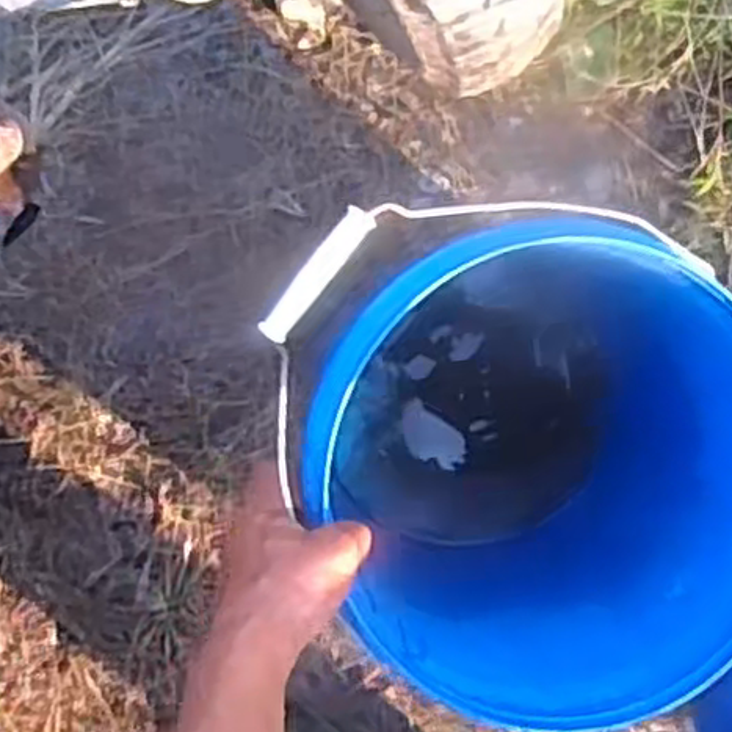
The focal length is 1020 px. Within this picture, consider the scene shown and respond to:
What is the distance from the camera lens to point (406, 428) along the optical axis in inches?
36.20

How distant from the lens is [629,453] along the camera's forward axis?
33.74 inches

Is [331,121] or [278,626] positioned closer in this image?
[278,626]

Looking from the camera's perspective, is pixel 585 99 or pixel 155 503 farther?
pixel 155 503

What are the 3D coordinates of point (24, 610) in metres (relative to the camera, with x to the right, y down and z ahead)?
(-0.329, 0.238, 1.064)

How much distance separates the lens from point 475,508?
914 millimetres

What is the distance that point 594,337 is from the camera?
895 mm

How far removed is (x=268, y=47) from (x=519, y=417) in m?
0.413

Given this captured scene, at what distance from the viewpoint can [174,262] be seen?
0.985 meters

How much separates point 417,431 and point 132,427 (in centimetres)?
27.9

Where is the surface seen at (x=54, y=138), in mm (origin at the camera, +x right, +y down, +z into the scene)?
(-284, -211, 979)

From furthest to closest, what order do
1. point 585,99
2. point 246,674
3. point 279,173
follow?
point 279,173, point 585,99, point 246,674

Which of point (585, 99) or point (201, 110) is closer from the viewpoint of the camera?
point (585, 99)

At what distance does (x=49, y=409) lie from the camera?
102.2 centimetres

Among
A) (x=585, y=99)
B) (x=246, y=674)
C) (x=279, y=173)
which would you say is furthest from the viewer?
(x=279, y=173)

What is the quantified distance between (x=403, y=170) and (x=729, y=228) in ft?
1.008

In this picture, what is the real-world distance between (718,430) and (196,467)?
0.495 m

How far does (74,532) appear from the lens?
3.413 ft

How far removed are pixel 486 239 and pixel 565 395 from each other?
1.101 feet

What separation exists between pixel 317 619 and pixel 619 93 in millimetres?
555

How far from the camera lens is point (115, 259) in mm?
992

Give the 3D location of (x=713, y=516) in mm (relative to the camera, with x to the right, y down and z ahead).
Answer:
(263, 114, 746)

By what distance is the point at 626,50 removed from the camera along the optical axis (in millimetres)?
848
